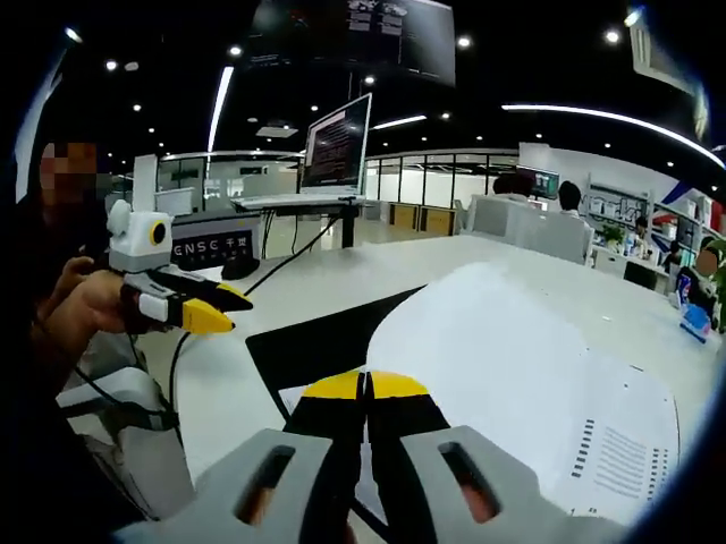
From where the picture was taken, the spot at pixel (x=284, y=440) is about 5.2 cm away.
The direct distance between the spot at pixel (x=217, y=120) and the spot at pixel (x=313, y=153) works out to 456.0 cm.
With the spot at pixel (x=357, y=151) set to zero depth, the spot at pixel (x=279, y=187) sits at 491.2 cm.
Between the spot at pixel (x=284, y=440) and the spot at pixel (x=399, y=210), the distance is 596.2 cm.
